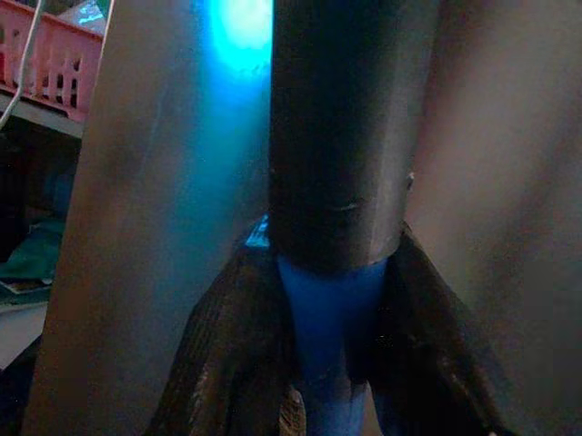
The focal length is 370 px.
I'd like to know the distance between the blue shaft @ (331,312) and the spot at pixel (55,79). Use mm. 574
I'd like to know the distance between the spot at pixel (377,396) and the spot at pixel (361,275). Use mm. 28
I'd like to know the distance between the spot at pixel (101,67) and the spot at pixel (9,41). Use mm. 347
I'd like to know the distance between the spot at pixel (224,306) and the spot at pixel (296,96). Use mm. 36
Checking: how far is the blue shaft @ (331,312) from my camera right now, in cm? 6.4
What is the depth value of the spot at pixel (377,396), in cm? 7.2
